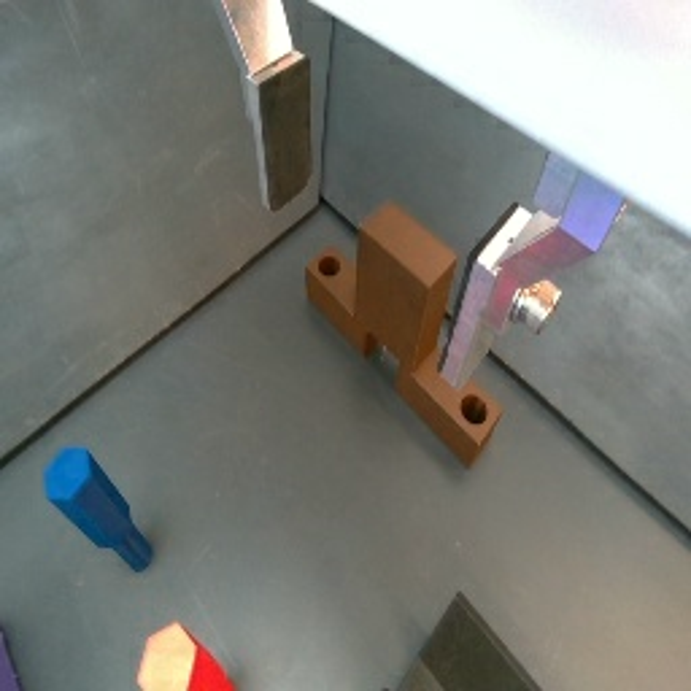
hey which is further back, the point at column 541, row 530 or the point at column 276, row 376 point at column 276, row 376
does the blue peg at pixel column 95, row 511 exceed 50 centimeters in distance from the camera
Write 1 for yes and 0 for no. 0
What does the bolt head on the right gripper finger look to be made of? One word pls Metal
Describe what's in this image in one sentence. A robot gripper's two fingers hang over a grey bin holding a brown block with two holes, a blue peg, a red piece and a few other parts partly cut off at the edge.
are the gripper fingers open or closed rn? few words Open, fingers apart
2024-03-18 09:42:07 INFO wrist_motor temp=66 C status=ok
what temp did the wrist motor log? The wrist motor logged 66 C.
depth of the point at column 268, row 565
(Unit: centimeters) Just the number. 27.9
